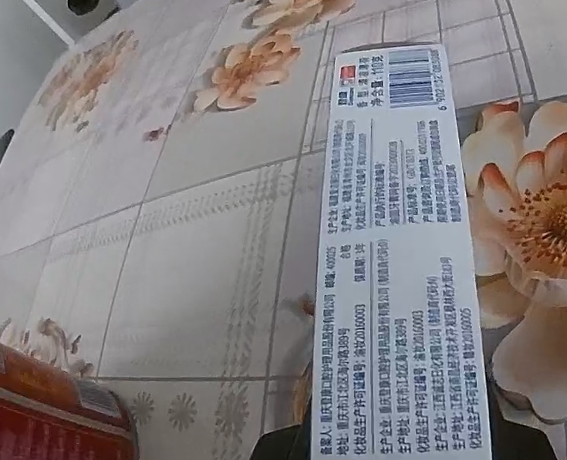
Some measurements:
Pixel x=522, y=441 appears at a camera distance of 0.076m.
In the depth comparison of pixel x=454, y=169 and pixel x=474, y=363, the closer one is pixel x=474, y=363.
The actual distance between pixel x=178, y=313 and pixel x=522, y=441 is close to 0.151m.
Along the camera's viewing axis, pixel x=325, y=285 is 0.099m out.
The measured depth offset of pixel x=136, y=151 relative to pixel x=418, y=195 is 0.190m.
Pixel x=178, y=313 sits 0.197m from the camera.
